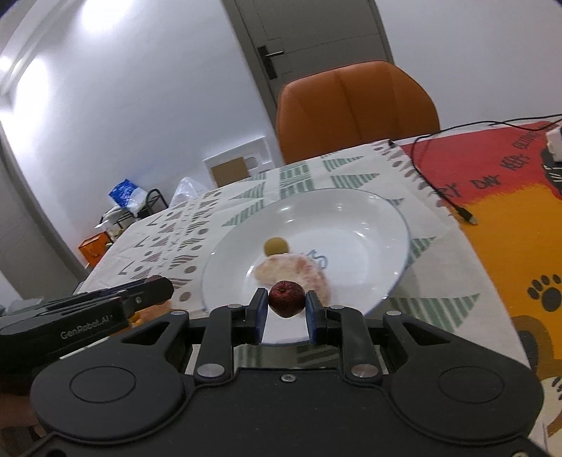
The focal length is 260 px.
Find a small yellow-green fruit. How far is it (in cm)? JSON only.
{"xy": [276, 245], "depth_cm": 28.5}
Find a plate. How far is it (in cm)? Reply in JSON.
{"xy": [386, 225], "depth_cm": 24.0}
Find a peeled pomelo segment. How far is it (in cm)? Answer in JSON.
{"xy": [295, 271], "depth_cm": 24.4}
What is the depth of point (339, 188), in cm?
30.0
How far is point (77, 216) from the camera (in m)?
1.988
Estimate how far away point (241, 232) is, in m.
0.313
